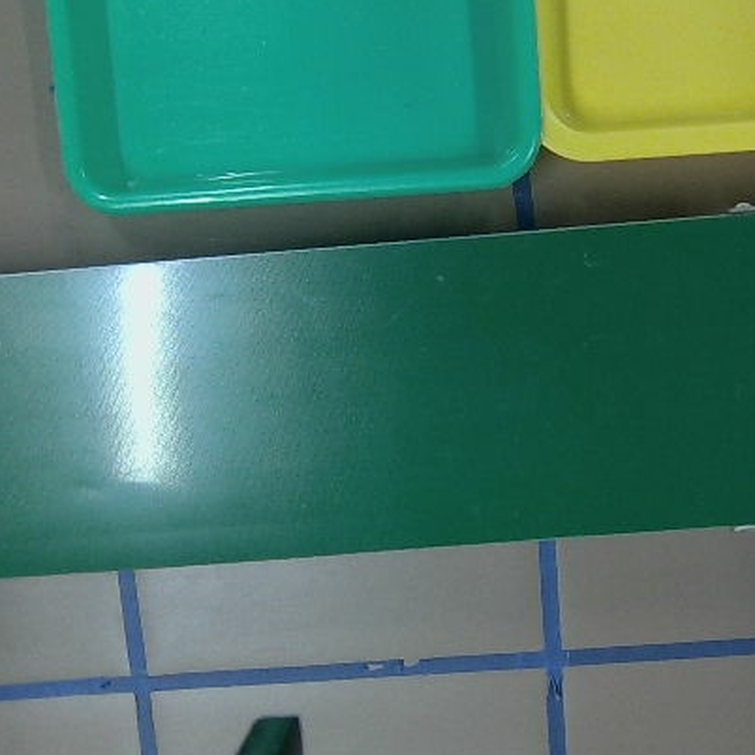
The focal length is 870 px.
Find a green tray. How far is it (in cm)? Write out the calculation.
Location: (216, 87)
Edges: (57, 89), (538, 89)
Apparent size = 538 - 57 = 481 px
Actual size ≈ 25.0 cm
Depth = focal length × actual size / apparent size = 870 × 25.0 / 481 = 45.2 cm
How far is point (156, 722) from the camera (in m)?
0.524
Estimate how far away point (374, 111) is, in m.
0.468
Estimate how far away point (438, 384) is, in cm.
42.3
